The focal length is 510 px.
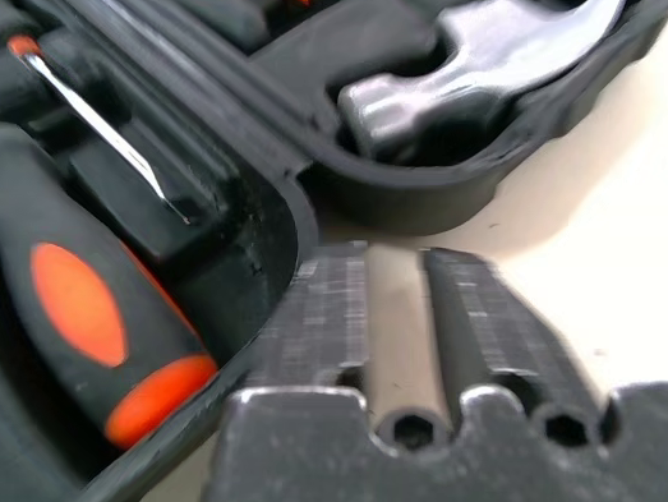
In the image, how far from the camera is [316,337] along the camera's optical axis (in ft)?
0.213

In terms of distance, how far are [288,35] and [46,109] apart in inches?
2.57

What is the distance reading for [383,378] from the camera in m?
0.121

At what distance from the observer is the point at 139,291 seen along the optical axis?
116mm

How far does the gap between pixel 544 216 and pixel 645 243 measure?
0.087 ft

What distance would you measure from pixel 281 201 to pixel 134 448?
0.162ft

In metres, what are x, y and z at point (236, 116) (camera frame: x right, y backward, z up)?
(-0.021, -0.108, 0.029)

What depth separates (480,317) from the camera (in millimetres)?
69

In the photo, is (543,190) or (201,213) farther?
(543,190)

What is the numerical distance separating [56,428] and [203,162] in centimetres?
6.1

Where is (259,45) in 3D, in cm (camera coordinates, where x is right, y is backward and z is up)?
(-2.1, -14.5, 6.0)

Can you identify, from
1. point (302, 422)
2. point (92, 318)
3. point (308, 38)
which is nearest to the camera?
point (302, 422)

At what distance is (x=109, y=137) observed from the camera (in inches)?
4.65

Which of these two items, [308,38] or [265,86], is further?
[308,38]

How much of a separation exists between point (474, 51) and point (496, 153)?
0.041m

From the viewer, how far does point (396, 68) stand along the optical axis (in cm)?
13.6

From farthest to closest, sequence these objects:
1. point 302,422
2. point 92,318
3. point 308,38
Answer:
point 308,38, point 92,318, point 302,422

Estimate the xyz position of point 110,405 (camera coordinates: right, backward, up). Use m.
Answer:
(-0.044, -0.102, -0.031)

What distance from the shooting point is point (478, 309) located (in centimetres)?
7.1

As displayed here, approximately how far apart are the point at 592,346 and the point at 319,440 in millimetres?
92

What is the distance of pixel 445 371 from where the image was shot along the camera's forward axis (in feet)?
0.246

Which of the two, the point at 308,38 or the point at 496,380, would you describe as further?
the point at 308,38

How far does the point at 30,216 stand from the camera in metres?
0.121
